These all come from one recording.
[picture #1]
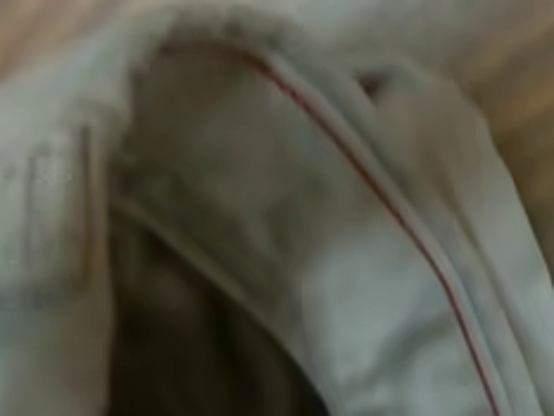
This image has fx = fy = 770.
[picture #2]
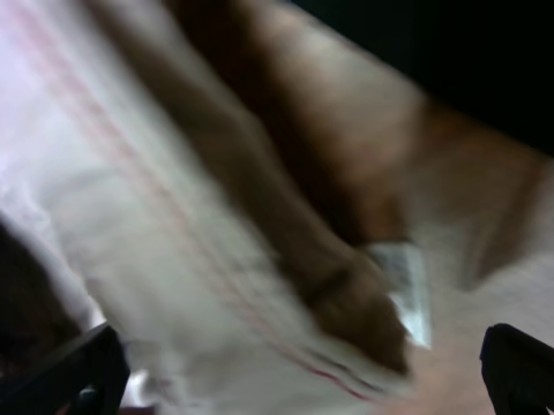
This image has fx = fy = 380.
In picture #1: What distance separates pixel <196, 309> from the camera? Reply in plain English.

14.6 cm, roughly.

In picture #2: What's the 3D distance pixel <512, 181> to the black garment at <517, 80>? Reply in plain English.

Around 2.4 cm, point to point.

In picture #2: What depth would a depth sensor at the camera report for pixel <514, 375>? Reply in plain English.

Somewhere near 7.7 cm.

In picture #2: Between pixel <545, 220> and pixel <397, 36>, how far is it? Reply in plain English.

Best guess: 5.9 cm.

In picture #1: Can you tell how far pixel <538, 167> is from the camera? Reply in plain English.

Maybe 15.5 cm.

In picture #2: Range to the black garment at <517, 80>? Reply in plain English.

Roughly 7.7 cm.

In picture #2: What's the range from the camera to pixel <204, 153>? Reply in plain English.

The depth is 10.2 cm.

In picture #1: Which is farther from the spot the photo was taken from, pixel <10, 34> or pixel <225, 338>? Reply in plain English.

That would be pixel <10, 34>.

